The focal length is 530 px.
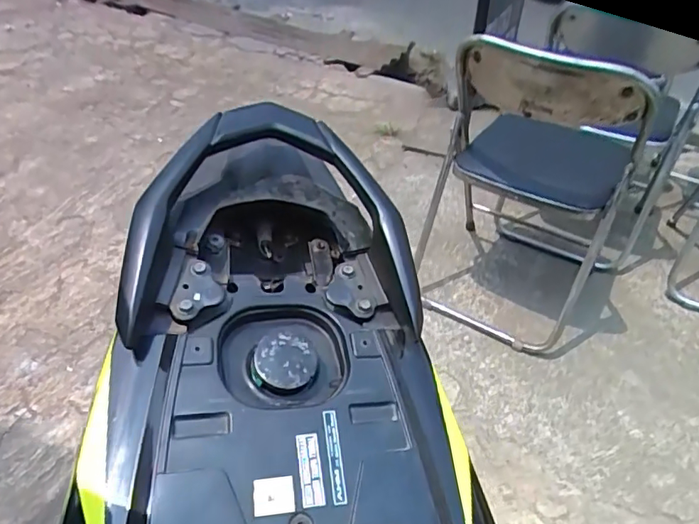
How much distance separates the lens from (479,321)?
1459mm

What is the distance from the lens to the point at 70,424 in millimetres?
1144

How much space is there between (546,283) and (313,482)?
1.298 metres

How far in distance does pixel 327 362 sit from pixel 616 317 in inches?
51.66

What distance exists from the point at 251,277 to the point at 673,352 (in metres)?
1.337

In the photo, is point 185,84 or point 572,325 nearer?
point 572,325

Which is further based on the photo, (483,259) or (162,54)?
(162,54)

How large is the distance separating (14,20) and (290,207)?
8.162 feet

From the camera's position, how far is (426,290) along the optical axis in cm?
155.0

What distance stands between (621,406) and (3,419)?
1.409 metres

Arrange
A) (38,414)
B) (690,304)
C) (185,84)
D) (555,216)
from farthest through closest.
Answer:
1. (185,84)
2. (555,216)
3. (690,304)
4. (38,414)

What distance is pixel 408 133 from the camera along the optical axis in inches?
96.53

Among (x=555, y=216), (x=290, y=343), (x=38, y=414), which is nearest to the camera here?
(x=290, y=343)

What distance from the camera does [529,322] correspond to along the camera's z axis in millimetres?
1458

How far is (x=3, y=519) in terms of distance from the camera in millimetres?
999

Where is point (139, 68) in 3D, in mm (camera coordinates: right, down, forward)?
(-911, -840, 2291)

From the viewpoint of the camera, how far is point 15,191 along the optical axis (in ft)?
5.290

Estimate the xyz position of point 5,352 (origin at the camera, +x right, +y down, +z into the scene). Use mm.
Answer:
(-820, 216, 1259)

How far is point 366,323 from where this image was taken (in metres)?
0.516

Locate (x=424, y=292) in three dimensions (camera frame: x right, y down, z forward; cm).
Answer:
(21.9, 8.8, 154.4)

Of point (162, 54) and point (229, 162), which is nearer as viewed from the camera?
point (229, 162)

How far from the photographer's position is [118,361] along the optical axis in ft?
1.395

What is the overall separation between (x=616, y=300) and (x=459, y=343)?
1.734 feet
